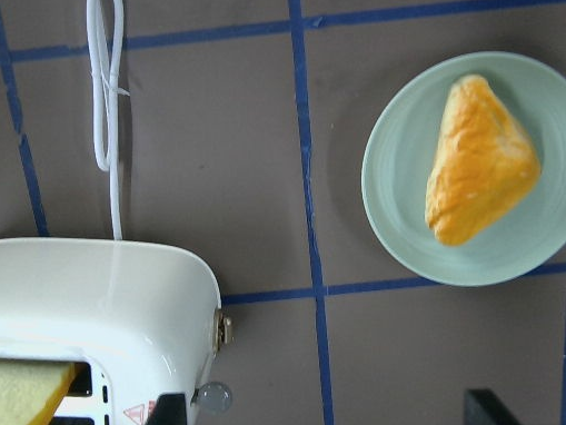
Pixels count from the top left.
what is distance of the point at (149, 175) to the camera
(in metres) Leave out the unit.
0.454
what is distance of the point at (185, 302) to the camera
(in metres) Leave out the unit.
0.388
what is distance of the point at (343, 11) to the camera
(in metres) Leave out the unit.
0.417
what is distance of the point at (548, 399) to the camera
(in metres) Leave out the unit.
0.507
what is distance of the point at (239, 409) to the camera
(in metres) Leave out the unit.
0.512
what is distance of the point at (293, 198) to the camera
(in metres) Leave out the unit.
0.457
